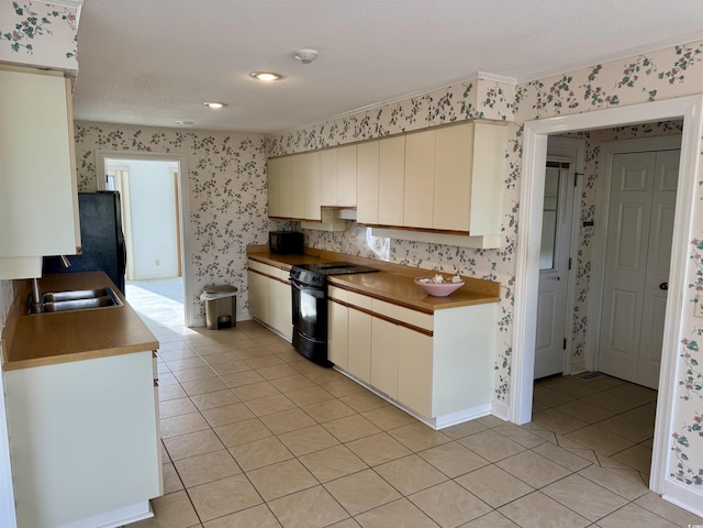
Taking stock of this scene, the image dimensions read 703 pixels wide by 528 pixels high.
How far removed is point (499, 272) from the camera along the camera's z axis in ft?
11.0

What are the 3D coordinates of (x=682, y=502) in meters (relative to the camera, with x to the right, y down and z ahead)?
(1.67, 1.20, 2.42)

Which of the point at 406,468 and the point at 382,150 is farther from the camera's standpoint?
the point at 382,150

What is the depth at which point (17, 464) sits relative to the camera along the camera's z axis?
80.3 inches

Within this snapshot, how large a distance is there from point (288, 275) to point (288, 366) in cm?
98

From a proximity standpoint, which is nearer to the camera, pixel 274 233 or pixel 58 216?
pixel 58 216

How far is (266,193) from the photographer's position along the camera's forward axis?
6.12 meters

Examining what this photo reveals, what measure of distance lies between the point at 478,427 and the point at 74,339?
2.53m

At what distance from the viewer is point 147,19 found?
2127mm

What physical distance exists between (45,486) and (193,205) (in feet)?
13.0

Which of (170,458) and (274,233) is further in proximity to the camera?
(274,233)

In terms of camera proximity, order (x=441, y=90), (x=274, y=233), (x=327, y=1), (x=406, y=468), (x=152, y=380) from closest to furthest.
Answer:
(x=327, y=1)
(x=152, y=380)
(x=406, y=468)
(x=441, y=90)
(x=274, y=233)

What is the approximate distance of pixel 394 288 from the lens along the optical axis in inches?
144

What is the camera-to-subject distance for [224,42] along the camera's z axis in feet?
7.96

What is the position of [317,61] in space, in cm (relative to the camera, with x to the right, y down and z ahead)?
(-19, -114, 272)

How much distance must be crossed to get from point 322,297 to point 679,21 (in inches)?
119

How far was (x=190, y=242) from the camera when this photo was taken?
5.68m

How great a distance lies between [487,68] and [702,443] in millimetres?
2304

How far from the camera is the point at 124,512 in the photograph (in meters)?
2.31

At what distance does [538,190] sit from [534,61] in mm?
805

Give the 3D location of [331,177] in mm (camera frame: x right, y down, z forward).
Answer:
(-197, -837, 4676)

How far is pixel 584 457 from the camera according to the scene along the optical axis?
115 inches

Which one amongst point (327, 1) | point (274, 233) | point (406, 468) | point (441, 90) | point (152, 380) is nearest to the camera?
point (327, 1)
